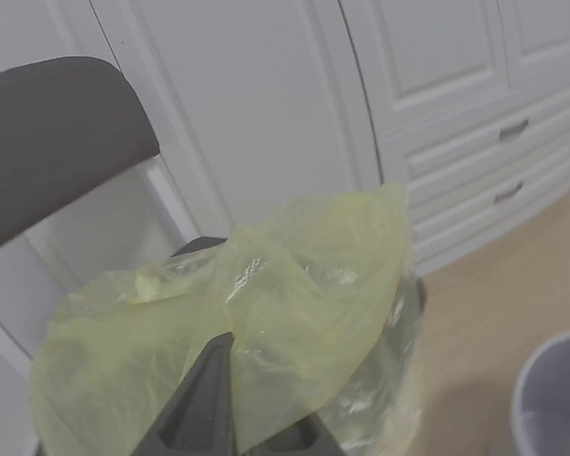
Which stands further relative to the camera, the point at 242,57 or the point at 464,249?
the point at 464,249

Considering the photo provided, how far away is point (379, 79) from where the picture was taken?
19.47 inches

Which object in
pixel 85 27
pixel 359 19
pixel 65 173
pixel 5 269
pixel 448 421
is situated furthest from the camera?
pixel 5 269

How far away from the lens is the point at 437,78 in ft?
1.696

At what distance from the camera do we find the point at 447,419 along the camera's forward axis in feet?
1.630

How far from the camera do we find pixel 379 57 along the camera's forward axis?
47.3cm

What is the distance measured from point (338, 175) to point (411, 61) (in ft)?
0.891

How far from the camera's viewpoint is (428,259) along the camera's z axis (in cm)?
77.5

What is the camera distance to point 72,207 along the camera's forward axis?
0.495 m

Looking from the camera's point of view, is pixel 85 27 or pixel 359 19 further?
pixel 359 19

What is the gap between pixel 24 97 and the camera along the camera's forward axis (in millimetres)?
248

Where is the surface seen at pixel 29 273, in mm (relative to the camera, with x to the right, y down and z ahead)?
(-777, 167, 673)

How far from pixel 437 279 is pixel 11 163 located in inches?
37.96

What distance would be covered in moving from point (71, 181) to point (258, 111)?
0.329 metres

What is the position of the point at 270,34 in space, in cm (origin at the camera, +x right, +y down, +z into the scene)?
(-1.6, -32.2, 41.7)

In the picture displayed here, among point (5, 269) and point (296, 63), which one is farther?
point (5, 269)

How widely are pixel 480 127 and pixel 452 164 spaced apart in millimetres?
113

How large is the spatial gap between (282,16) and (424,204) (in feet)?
1.694

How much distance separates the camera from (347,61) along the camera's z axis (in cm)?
46.6

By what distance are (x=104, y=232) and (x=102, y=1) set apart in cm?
45.3

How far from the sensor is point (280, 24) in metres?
0.410

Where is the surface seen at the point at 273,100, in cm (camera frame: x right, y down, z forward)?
(-1.6, -22.4, 47.7)

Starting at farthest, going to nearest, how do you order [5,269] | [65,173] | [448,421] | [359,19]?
[5,269], [448,421], [359,19], [65,173]
